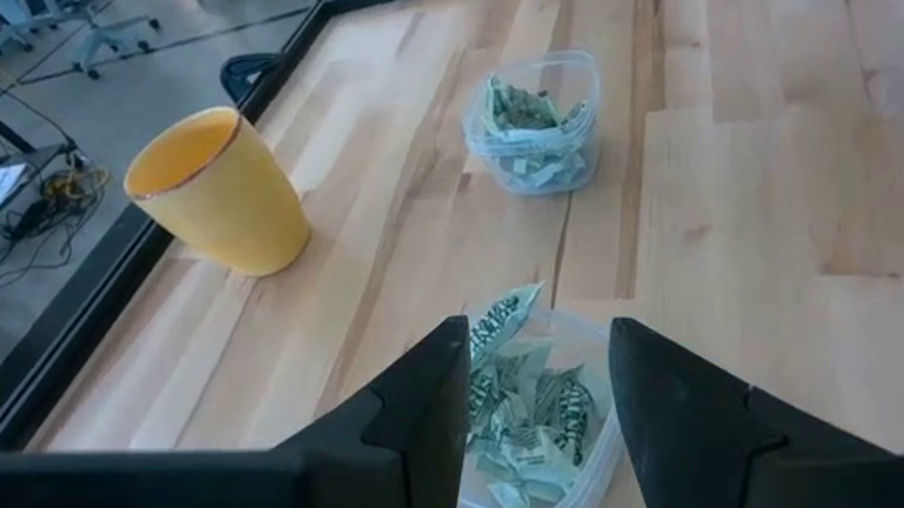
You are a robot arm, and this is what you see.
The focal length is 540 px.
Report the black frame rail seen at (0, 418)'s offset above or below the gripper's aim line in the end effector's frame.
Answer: down 182mm
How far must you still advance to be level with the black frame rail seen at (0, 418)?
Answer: ~208mm
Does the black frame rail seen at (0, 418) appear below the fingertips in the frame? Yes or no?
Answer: yes
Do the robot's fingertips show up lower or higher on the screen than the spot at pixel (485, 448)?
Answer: higher
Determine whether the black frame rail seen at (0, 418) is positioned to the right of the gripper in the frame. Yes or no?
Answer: no
